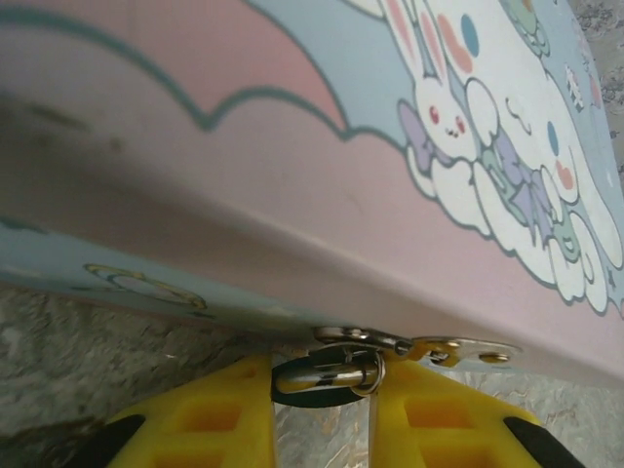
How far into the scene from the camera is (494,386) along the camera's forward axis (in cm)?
19.0

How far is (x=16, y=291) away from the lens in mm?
75

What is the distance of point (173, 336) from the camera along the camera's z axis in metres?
0.093

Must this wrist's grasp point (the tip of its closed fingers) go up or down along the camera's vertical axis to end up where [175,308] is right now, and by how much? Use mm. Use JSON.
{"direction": "up", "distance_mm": 20}

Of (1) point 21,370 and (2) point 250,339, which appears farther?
(2) point 250,339

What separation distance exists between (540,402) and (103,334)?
0.237 meters

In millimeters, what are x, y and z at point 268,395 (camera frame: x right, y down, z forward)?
(-9, 32, 75)

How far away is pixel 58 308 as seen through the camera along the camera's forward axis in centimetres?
7.9

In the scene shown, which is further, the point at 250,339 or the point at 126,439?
the point at 250,339

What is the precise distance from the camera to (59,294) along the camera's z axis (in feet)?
0.252

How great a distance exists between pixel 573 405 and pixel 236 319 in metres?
0.273

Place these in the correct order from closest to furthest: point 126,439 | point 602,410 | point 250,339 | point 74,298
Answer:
1. point 126,439
2. point 74,298
3. point 250,339
4. point 602,410

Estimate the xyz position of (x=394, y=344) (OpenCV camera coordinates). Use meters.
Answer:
(0.016, 0.023, 0.078)

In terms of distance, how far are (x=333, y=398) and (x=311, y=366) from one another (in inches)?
0.69

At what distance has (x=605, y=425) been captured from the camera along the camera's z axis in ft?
0.939

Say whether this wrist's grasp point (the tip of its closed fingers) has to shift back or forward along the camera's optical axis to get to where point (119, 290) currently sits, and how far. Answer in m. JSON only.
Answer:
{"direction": "back", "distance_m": 0.024}

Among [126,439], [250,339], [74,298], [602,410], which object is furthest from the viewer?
[602,410]

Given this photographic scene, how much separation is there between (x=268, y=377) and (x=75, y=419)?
0.040 meters

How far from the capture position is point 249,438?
6.0 centimetres

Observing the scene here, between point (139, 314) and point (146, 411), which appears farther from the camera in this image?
point (139, 314)

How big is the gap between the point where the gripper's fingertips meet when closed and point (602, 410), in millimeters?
309

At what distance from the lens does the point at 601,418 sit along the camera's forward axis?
0.283 m

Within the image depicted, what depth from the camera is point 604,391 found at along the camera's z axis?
30.1 centimetres

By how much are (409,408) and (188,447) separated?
0.123 ft

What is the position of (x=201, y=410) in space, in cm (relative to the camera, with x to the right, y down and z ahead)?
(-2.2, 3.3, 7.1)

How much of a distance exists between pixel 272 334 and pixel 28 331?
5.1 cm

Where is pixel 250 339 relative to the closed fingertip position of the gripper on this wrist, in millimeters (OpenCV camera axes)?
(-20, -6, 13)
